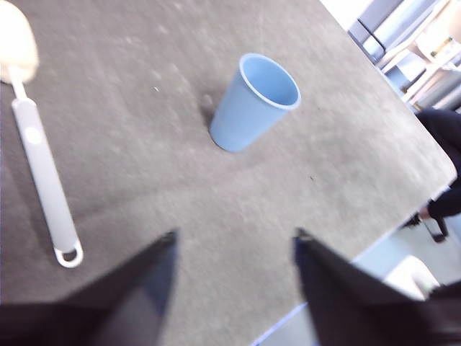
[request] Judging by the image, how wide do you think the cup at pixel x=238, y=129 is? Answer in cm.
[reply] roughly 7.4 cm
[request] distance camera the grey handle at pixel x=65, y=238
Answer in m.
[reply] It's roughly 0.272 m from the lens.
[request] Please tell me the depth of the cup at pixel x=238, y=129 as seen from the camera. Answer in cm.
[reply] It's about 39.6 cm away.
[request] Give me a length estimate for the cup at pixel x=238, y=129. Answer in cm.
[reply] Roughly 11.8 cm at its longest.
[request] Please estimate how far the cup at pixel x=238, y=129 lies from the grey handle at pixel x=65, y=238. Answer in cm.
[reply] Approximately 21.8 cm.
